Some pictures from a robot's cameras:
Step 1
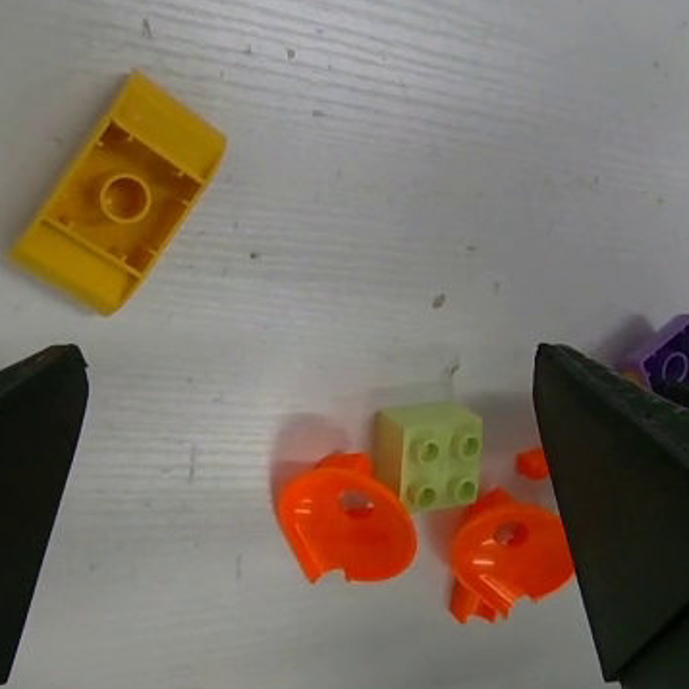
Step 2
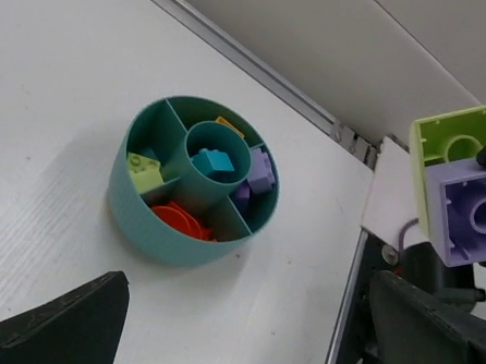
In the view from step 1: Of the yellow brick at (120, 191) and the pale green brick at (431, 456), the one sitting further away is the pale green brick.
